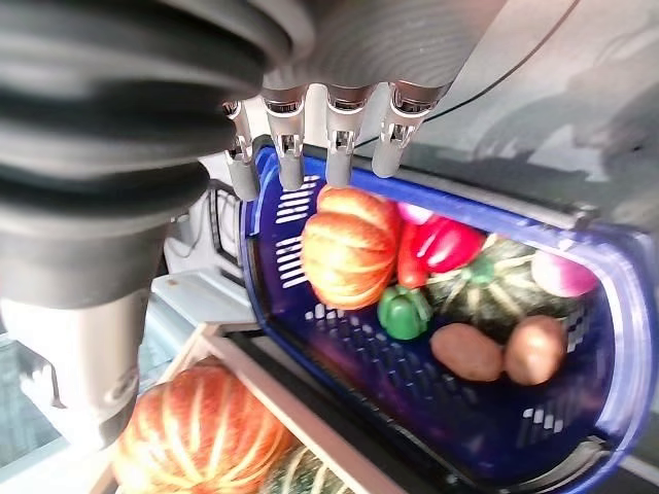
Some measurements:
Query: How far away from the viewer does pixel column 59, row 91 sit in cm?
Result: 4.1 cm
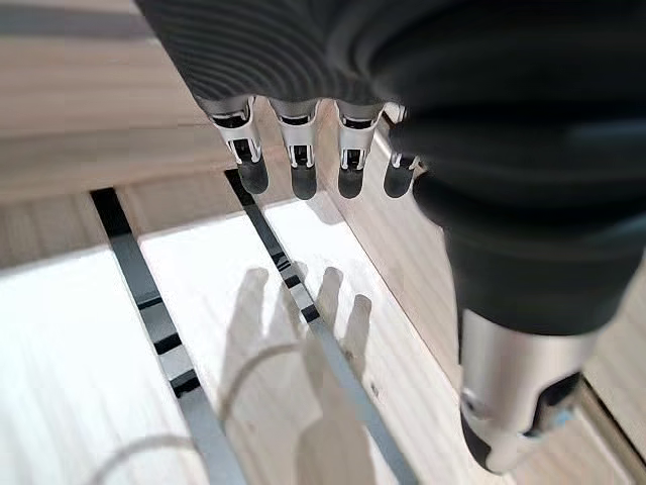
Query: How far away from the viewer does pixel column 577, row 428 sit in cm?
Result: 16.3 cm
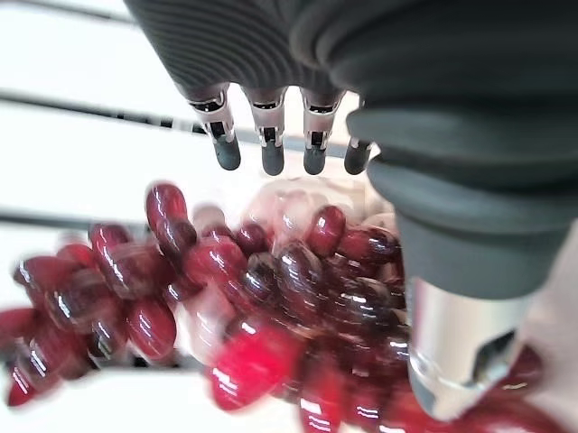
Query: How far away from the viewer does pixel column 446, row 165 sit in cm?
Result: 5.2 cm
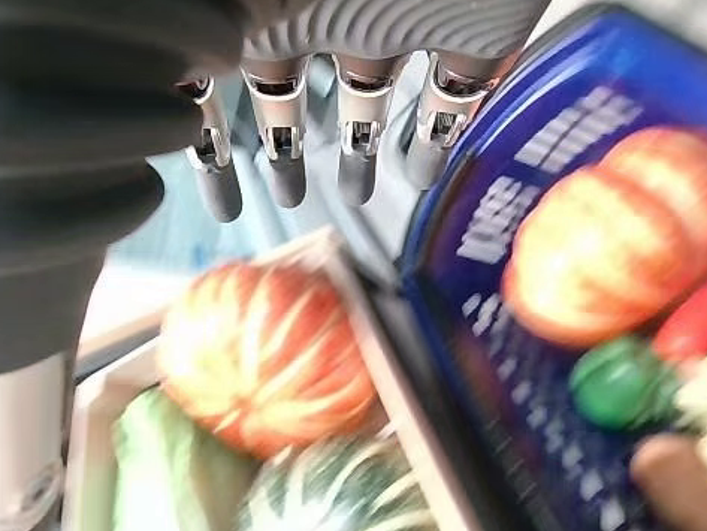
Query: How far away from the viewer does pixel column 573, row 262 sit in cm?
Result: 43.1 cm
